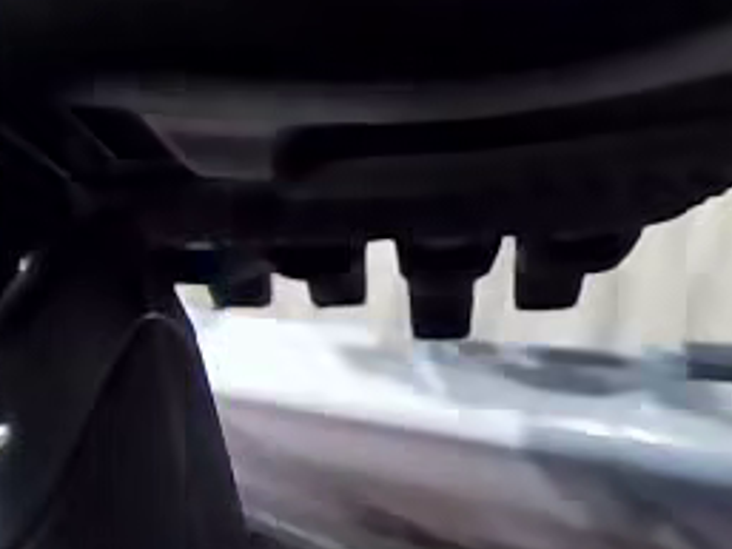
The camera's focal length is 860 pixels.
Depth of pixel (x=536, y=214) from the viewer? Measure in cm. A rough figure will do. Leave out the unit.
8

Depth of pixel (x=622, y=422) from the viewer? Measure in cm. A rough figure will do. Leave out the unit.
14

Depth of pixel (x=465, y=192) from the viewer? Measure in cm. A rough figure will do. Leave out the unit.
7

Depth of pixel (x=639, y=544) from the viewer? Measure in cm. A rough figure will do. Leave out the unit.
16

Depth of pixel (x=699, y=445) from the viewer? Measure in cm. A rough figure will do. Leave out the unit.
14

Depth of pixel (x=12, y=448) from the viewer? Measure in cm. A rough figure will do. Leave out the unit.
5

